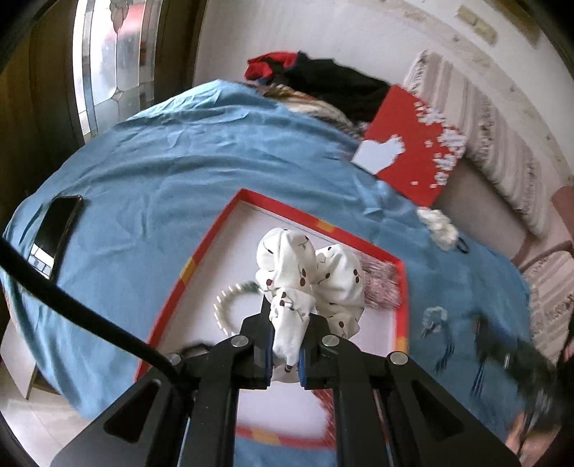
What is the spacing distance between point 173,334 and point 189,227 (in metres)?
0.136

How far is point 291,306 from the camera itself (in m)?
0.085

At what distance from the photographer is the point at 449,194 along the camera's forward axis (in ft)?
1.714

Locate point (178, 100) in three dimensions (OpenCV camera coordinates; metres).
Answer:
(-0.283, -0.372, 0.448)

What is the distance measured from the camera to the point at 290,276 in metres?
0.096

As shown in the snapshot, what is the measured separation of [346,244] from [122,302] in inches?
11.81

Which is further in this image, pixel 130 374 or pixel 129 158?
pixel 129 158

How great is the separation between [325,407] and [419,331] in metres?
0.195

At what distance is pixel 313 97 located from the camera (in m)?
0.550

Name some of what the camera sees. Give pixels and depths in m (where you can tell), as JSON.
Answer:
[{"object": "cherry-print scrunchie", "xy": [308, 280], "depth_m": 0.101}, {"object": "beaded bracelet", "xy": [229, 305]}]

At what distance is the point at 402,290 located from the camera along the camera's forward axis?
0.897 feet

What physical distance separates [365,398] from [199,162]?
37.3cm

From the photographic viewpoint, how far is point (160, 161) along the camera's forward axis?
30.5cm

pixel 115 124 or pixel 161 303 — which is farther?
pixel 115 124

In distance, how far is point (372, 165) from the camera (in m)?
0.475

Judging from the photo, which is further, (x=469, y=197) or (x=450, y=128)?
(x=469, y=197)

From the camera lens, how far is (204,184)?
0.312 meters

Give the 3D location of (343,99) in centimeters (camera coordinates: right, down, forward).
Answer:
(17.6, -43.1, 55.8)
